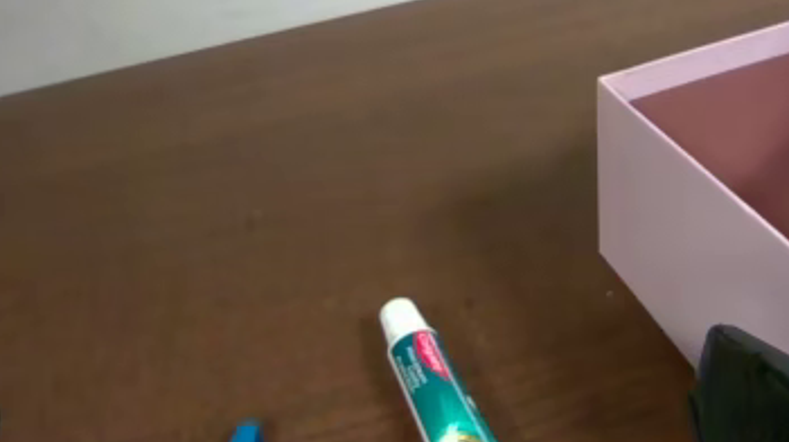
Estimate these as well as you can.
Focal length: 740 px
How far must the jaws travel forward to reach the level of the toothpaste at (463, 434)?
0.104 m

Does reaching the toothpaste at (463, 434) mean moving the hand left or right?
right

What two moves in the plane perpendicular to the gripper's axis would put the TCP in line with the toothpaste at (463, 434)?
right: 0.040 m, down: 0.135 m

